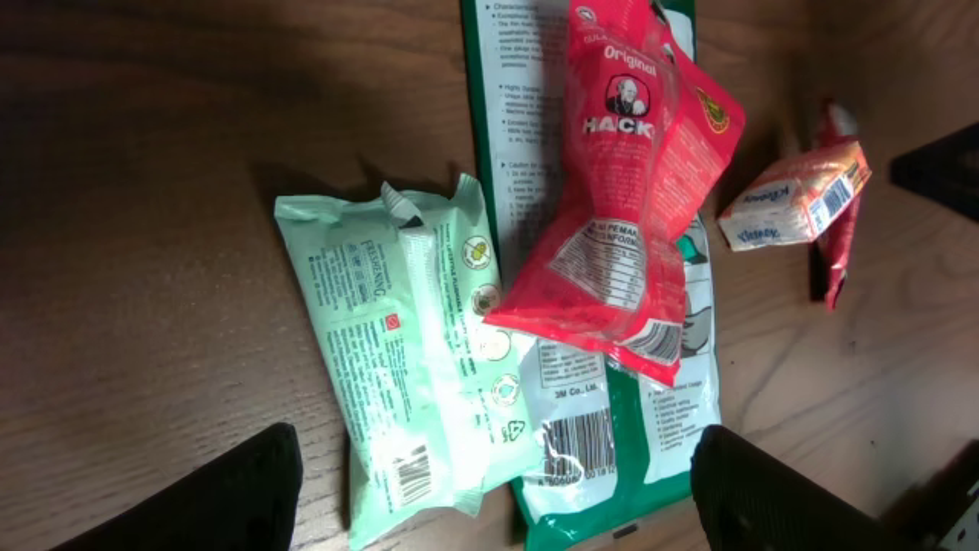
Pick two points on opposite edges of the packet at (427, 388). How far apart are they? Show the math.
Actual size ≈ 12.9 cm
Edge pixels: (382, 187), (455, 507)
Size in the image = √((455 − 382)² + (507 − 187)²) = 328 px
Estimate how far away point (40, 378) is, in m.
0.15
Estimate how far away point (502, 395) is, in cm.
20.1
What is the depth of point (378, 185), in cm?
20.0
